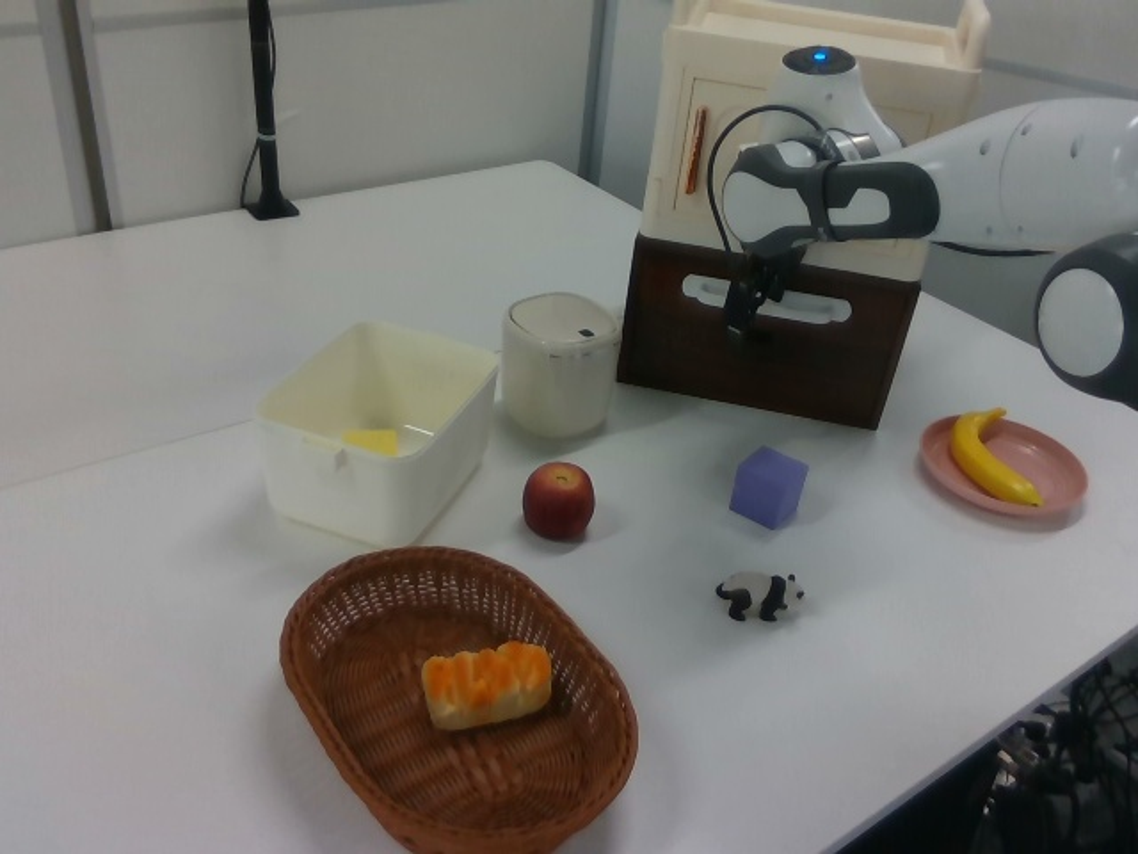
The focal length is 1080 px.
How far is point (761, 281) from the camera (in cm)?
119.9
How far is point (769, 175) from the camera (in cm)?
95.9
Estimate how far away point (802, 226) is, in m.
0.939
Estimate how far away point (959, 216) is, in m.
0.820
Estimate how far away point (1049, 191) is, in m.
0.744
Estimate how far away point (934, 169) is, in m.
0.821
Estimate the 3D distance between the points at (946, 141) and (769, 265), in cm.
36.5
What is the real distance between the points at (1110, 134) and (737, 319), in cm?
53.7
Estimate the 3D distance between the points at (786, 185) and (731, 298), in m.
0.265
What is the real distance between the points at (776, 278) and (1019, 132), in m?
0.447
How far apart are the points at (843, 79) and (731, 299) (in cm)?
27.5
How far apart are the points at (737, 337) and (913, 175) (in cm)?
43.8
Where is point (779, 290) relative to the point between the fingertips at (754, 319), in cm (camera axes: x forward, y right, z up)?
0.8, 3.1, 3.5
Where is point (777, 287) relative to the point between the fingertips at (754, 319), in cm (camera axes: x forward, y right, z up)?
0.6, 2.9, 3.9
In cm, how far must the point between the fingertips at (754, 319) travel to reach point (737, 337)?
5.7
